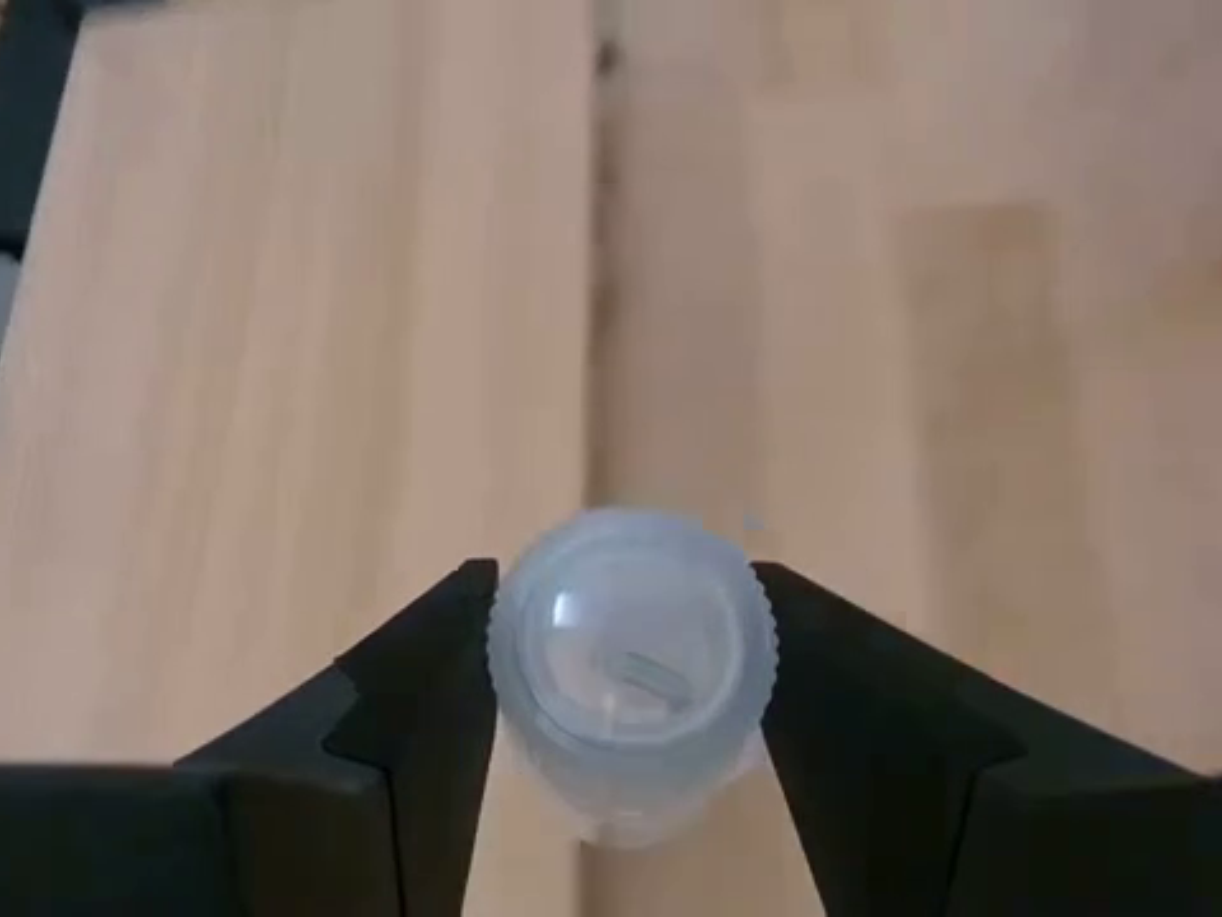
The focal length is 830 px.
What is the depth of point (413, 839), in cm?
6.5
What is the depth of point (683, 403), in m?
0.271
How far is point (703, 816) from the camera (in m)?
0.234
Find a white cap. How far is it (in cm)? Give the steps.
Location: (632, 638)
Endpoints: (545, 539), (730, 779)
Size in the image = sqrt((730 - 545)**2 + (779 - 539)**2) = 303 px
True size ~ 3.1 cm
Distance from the camera = focal length * true size / size in the image = 830 * 3.1 / 303 = 8.5 cm
